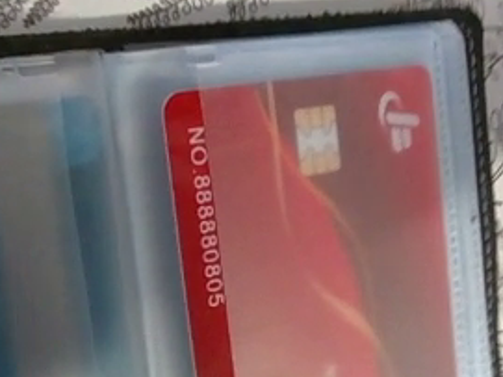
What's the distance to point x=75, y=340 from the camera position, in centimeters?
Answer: 11.2 cm
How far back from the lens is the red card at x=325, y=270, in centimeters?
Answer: 13.3 cm
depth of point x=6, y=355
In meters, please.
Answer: 0.106 m
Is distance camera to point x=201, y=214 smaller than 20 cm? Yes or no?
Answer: yes
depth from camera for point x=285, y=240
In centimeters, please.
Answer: 12.8 cm
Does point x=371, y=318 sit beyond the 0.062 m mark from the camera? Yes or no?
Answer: yes
